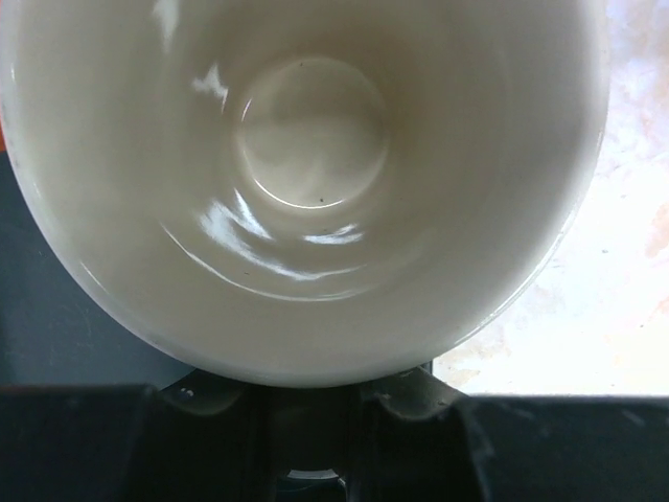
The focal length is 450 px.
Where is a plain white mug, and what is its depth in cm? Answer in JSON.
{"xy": [302, 164], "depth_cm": 13.7}
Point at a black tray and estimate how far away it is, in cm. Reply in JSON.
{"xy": [9, 324], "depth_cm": 23.2}
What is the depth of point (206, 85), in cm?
11.2
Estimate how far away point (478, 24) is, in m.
0.085
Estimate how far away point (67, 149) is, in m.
0.078
